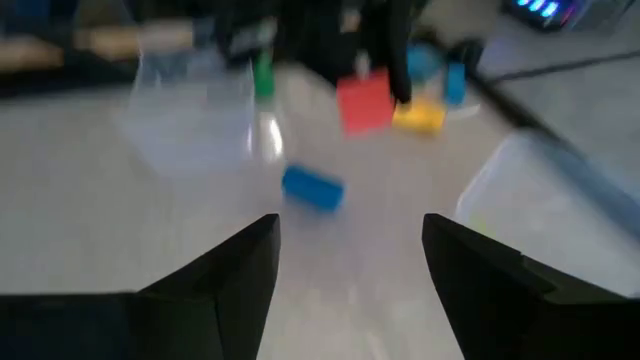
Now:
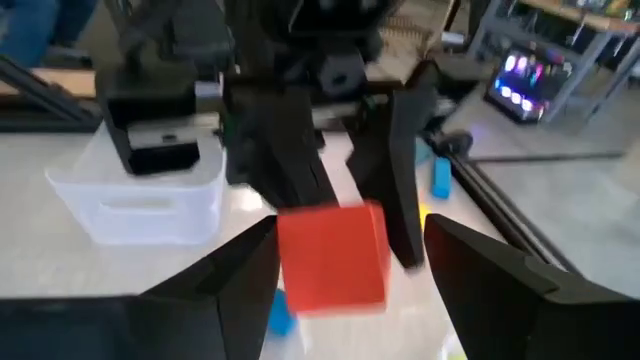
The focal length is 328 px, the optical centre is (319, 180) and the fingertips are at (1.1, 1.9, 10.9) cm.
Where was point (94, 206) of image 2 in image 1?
[152, 142]
